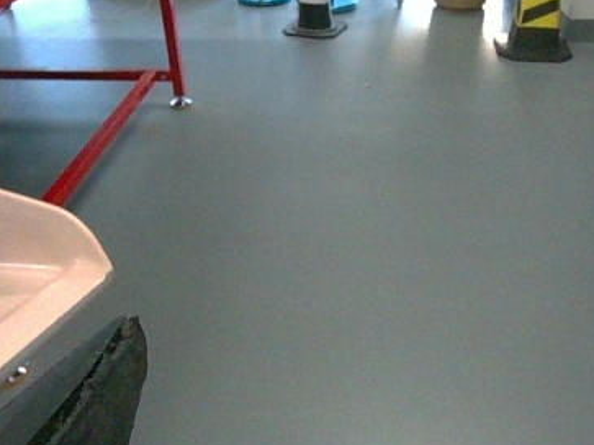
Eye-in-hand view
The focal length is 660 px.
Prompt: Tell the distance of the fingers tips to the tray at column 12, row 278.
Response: Estimated at 10.7 inches.

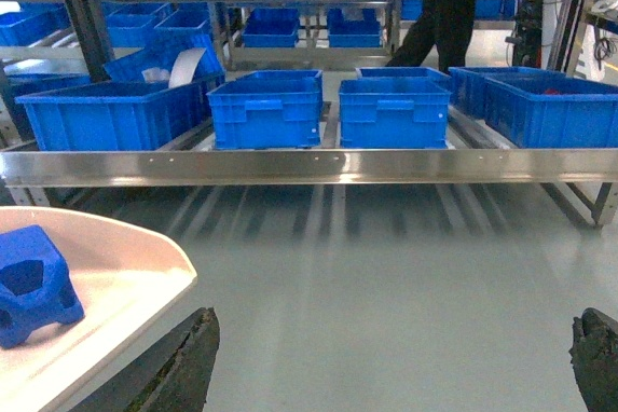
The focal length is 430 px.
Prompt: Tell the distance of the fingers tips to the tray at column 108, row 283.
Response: Estimated at 10.6 inches.

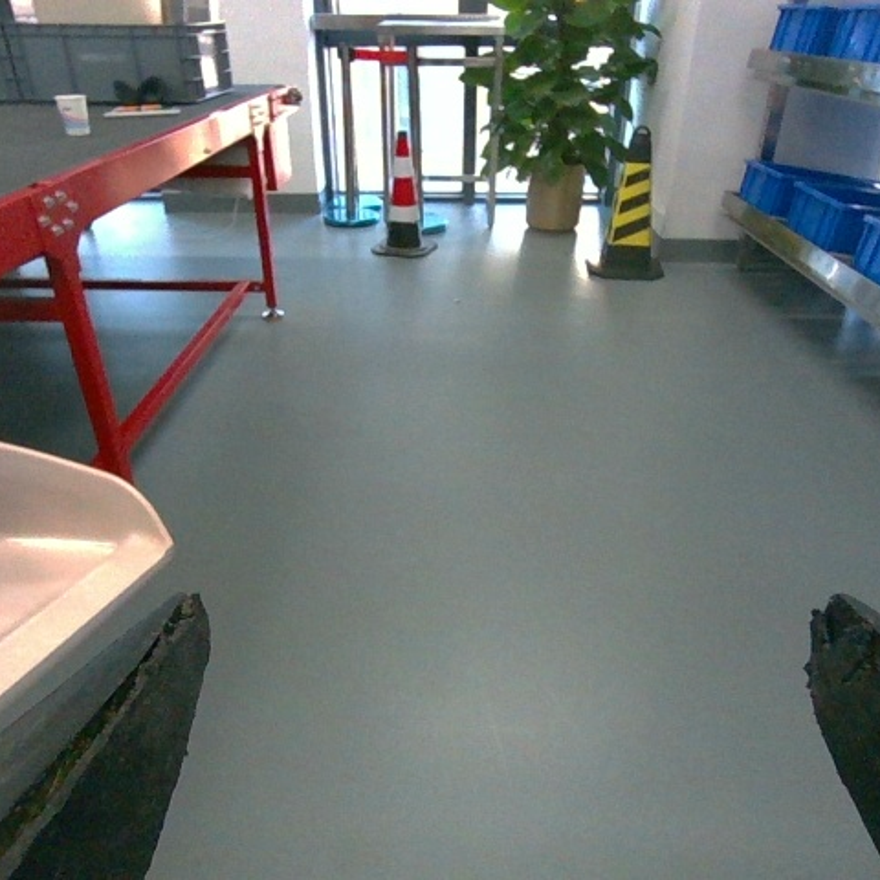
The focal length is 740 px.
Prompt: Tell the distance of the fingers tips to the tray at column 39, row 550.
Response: Estimated at 10.5 inches.

